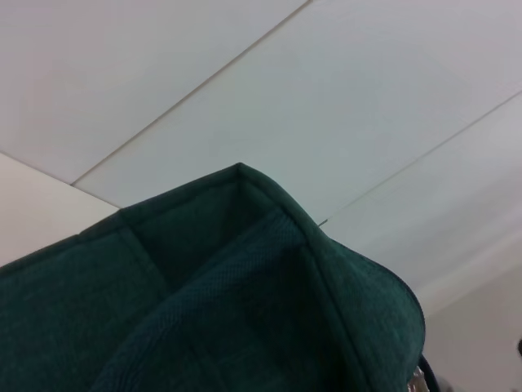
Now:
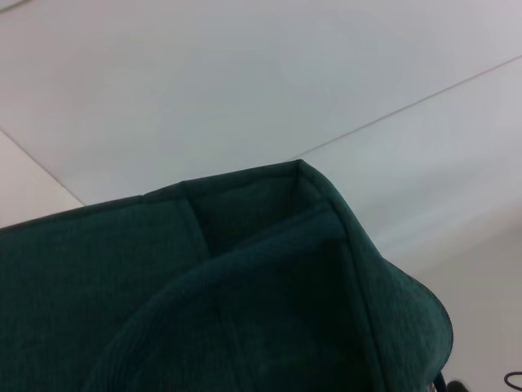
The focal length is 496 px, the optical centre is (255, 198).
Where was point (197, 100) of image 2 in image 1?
[285, 161]
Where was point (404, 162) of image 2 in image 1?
[514, 151]
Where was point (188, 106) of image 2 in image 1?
[278, 168]
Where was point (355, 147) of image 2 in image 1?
[453, 153]
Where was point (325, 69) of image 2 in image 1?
[400, 103]
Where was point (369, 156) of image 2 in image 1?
[472, 156]
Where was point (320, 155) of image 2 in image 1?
[418, 169]
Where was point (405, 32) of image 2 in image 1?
[475, 50]
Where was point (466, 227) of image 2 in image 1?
out of view
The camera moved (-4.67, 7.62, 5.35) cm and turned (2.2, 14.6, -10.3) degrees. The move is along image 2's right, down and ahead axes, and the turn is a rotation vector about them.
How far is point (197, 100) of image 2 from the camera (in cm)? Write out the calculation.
In image 1: (285, 161)
Lens distortion: small
Without the rotation = (285, 161) rotated by (-2.2, -14.6, 10.3) degrees = (163, 174)
Parallax in y = 174 - 100 = 74 px
Pixels from centre = 174 - 198 = -24 px
Depth = (focal length * move down - pixels from centre * move ahead) / parallax = (496 * 7.62 - (-24) * 5.35) / 74 = (3779.52 - (-128.4)) / 74 = 3907.92 / 74 = 52.8 cm
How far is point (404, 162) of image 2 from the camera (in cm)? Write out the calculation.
In image 1: (514, 151)
Lens distortion: small
Without the rotation = (514, 151) rotated by (-2.2, -14.6, 10.3) degrees = (372, 206)
Parallax in y = 206 - 162 = 44 px
Pixels from centre = 206 - 198 = 8 px
Depth = (focal length * move down - pixels from centre * move ahead) / parallax = (496 * 7.62 - 8 * 5.35) / 44 = (3779.52 - 42.8) / 44 = 3736.72 / 44 = 84.9 cm
